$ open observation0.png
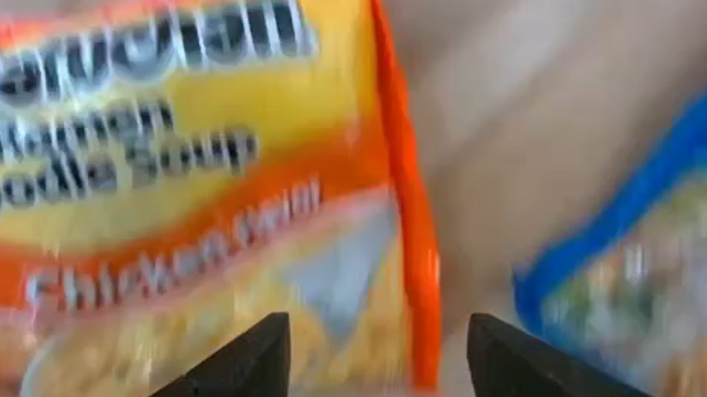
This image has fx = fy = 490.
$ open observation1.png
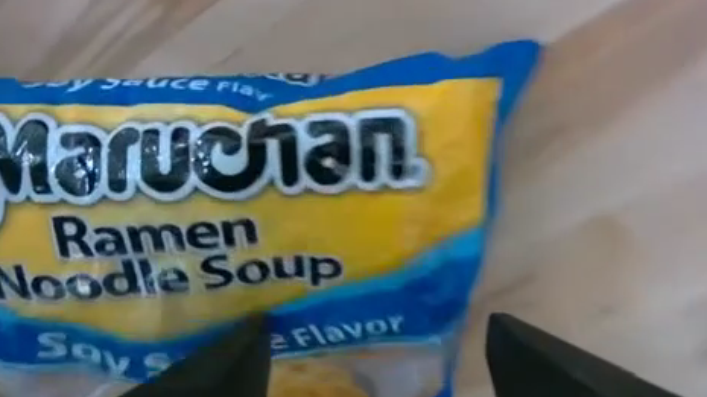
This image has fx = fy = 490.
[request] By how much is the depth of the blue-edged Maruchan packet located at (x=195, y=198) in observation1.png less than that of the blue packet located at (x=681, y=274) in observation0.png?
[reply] 42 mm.
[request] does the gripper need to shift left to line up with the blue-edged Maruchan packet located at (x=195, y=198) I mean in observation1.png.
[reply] Yep.
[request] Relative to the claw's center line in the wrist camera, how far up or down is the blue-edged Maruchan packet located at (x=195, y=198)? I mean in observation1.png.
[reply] 35 mm up.
